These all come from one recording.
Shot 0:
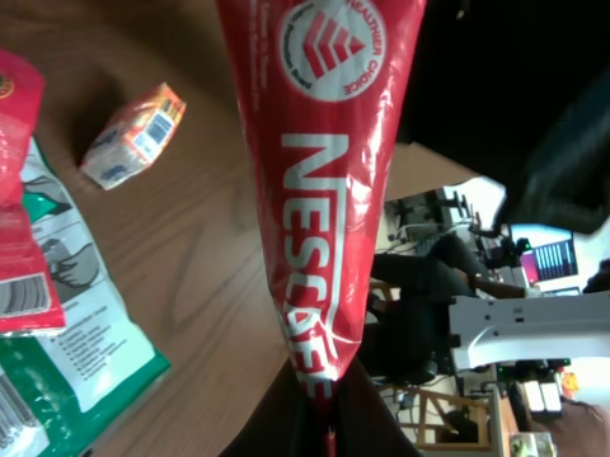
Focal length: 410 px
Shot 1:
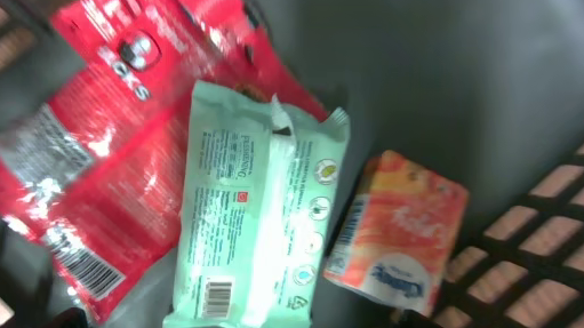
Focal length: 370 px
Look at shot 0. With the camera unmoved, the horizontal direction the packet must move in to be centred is right.
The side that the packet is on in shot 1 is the right.
